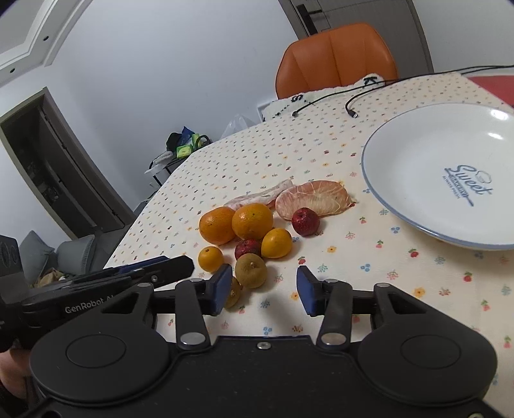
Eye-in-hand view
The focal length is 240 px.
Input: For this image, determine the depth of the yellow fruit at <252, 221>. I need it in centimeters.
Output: Maybe 21.6 cm.
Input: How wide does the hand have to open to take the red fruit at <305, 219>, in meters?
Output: Around 0.025 m across.
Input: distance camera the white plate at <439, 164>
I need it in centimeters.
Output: Roughly 18.4 cm from the viewpoint.
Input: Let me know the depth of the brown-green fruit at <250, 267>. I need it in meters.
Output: The depth is 0.181 m.
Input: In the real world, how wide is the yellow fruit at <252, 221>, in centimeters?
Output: It measures about 3.9 cm.
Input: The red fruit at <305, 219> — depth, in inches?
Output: Roughly 7.9 in from the viewpoint.
